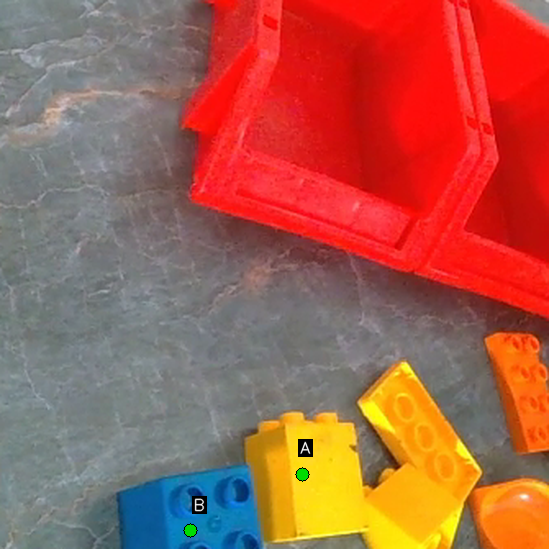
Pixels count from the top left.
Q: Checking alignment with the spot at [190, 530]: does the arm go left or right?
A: Measured against the claw, the spot at [190, 530] lies left.
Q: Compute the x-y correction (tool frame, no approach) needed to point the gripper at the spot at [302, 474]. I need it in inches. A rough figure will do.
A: You point straight at the spot at [302, 474] after moving 0 in to the right and 4 in down.
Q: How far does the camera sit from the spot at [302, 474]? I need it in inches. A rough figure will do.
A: The estimated depth of the spot at [302, 474] from the camera is 9 in.
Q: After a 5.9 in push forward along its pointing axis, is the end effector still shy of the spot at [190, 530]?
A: nope
